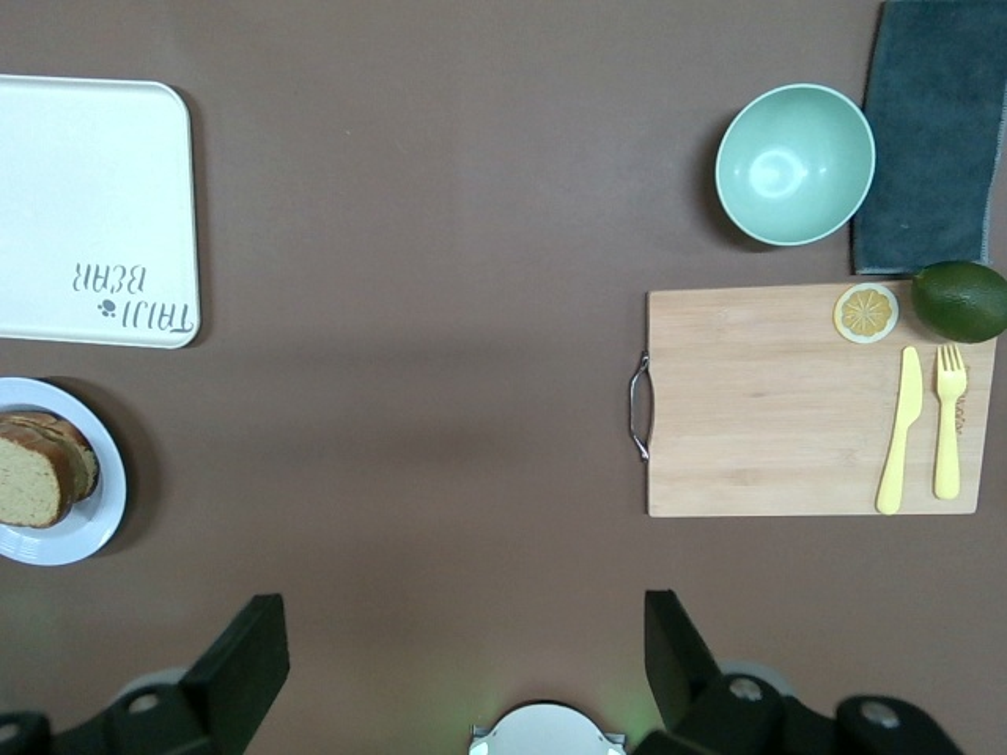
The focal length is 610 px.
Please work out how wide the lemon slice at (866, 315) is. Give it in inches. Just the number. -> 2.3
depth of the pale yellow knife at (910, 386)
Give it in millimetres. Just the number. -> 592
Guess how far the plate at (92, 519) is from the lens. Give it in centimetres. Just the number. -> 67.9
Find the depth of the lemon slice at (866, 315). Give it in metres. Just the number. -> 0.580
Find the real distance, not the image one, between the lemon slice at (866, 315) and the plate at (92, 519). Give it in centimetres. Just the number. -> 84.7
